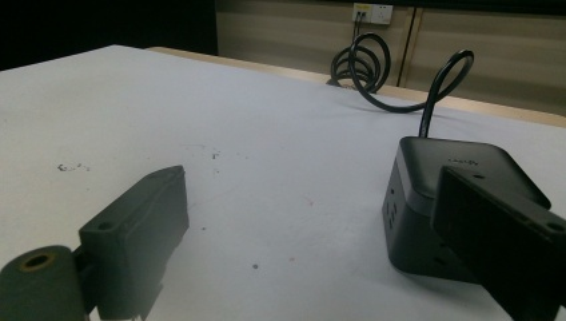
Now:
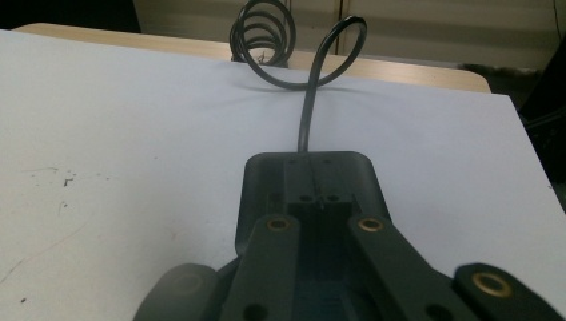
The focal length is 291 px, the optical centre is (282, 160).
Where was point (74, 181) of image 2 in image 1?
[219, 156]
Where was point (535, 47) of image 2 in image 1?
out of view
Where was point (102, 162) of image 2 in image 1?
[239, 146]
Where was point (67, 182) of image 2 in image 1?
[215, 156]
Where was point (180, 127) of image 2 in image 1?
[298, 129]
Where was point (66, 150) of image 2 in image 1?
[208, 134]
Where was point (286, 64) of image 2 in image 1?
[376, 92]
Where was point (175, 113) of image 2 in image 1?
[291, 118]
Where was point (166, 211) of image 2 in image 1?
[301, 186]
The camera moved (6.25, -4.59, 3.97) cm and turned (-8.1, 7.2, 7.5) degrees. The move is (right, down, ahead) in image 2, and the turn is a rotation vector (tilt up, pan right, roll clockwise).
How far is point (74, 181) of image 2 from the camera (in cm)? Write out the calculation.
Match in image 1: (219, 156)
Lens distortion: small
Corrected for the turn = (219, 156) rotated by (8.1, -7.2, -7.5) degrees = (176, 125)
Parallax in x = 176 - 74 = 102 px
Pixels from centre = 176 - 282 = -106 px
Depth = (focal length * move right - pixels from centre * move ahead) / parallax = (291 * 6.25 - (-106) * 3.97) / 102 = (1818.75 - (-420.82)) / 102 = 2239.57 / 102 = 22.0 cm
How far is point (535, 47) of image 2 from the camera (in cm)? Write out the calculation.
Match in image 1: out of view, so can't triangulate
Depth by eye: about 115.5 cm
